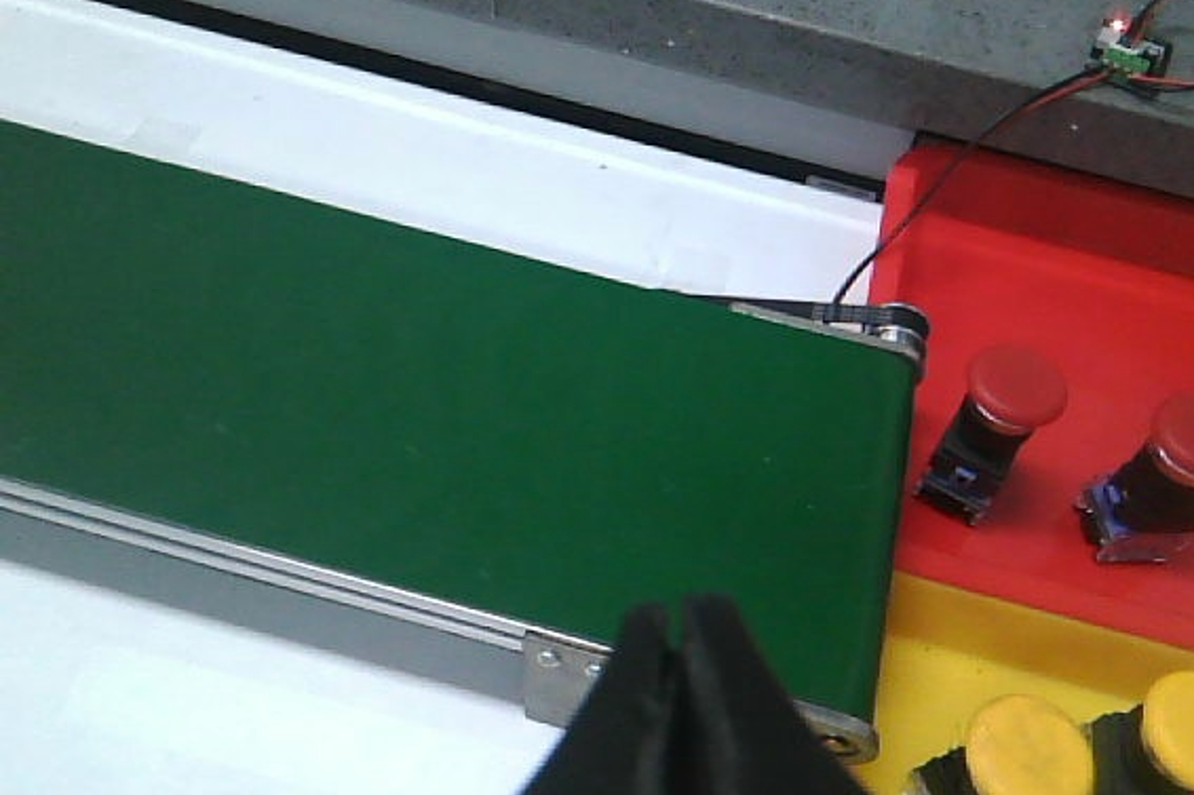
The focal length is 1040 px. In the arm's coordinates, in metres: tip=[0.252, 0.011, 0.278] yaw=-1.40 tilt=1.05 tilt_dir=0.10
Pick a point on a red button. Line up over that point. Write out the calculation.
Red button: pixel (1015, 382)
Going straight down, the gripper lands: below the image
Offset right in the image ~ 0.145 m
Offset up in the image ~ 0.201 m
Image right, in the arm's axes = (cos(yaw), sin(yaw)) = (cos(-1.40), sin(-1.40)) = (0.170, -0.985)
Image up, in the arm's axes = (-sin(yaw), cos(yaw)) = (0.985, 0.170)
Move = offset right * image right + offset up * image up = 0.145 * (0.170, -0.985) + 0.201 * (0.985, 0.170) = (0.223, -0.109) m
Target = tip + move = (0.252, 0.011) + (0.223, -0.109) = (0.475, -0.098) m
Length of the move = sqrt(0.223**2 + (-0.109)**2) = 0.248 m
Lined up already (within 0.02 m)? 0.248 >= 0.02, so no
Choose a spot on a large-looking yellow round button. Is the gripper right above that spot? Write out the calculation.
Large-looking yellow round button: pixel (1028, 760)
Going straight down, the gripper lands: below the image
Offset right in the image ~ 0.120 m
Offset up in the image ~ 0.062 m
Image right, in the arm's axes = (cos(yaw), sin(yaw)) = (cos(-1.40), sin(-1.40)) = (0.170, -0.985)
Image up, in the arm's axes = (-sin(yaw), cos(yaw)) = (0.985, 0.170)
Move = offset right * image right + offset up * image up = 0.120 * (0.170, -0.985) + 0.062 * (0.985, 0.170) = (0.081, -0.108) m
Target = tip + move = (0.252, 0.011) + (0.081, -0.108) = (0.333, -0.097) m
Length of the move = sqrt(0.081**2 + (-0.108)**2) = 0.135 m
Lined up (within 0.02 m)? 0.135 >= 0.02, so no
